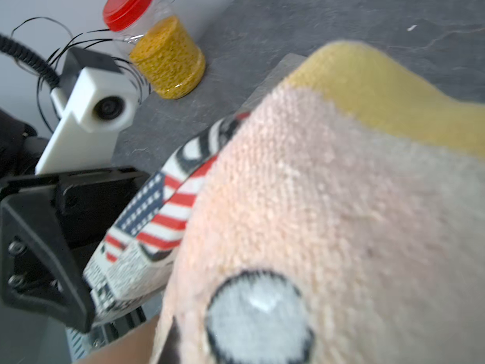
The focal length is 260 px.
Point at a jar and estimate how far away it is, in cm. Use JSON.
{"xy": [151, 36], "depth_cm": 50.4}
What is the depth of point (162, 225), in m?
0.091
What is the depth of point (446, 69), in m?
0.343
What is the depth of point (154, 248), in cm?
9.5
